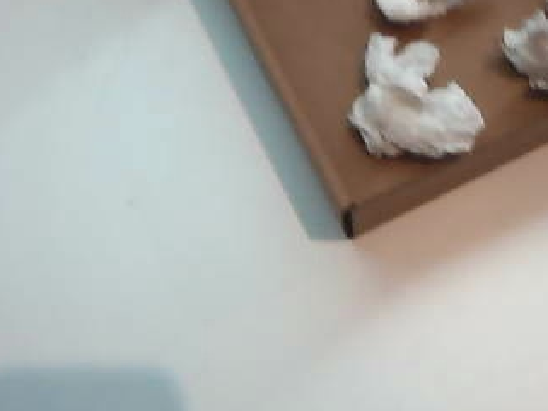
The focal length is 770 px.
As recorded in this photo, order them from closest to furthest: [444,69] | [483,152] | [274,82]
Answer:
[483,152] → [274,82] → [444,69]

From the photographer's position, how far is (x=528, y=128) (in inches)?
11.76

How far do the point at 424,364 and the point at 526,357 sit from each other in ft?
0.152

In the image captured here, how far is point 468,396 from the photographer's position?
0.338 meters

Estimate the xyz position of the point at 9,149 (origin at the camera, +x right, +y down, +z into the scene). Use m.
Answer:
(-0.122, -0.027, 0.384)

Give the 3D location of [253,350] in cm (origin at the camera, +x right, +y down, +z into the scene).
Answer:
(-0.9, 6.5, 35.2)

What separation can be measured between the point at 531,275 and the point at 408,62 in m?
0.116

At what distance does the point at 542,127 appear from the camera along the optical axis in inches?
12.17

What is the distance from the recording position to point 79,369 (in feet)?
1.175

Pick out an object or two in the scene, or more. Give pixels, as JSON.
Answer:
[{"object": "box", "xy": [263, 29]}]

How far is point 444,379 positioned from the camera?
34.0cm

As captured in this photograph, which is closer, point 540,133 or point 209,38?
point 540,133

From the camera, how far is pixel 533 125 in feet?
0.981

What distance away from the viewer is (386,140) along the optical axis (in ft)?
1.166

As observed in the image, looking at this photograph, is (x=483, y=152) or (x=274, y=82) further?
(x=274, y=82)

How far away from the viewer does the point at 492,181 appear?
0.358 meters

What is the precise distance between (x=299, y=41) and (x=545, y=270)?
0.531 ft

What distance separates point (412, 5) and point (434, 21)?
0.018m
